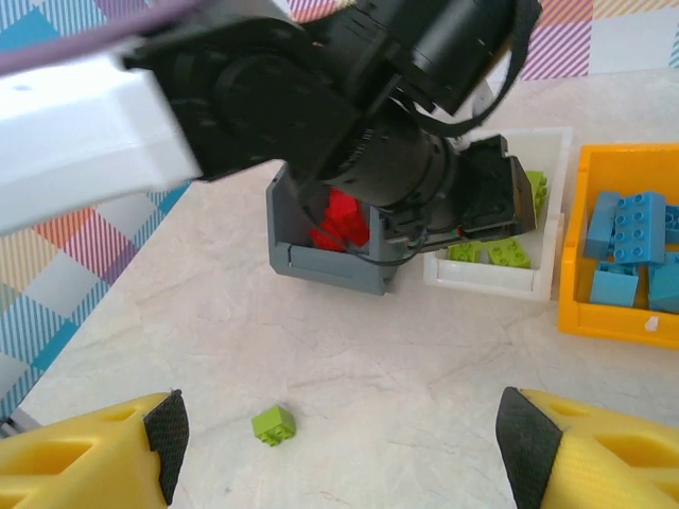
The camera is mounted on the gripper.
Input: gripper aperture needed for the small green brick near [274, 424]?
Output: 0.043 m.
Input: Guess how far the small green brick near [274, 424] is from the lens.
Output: 0.401 m.
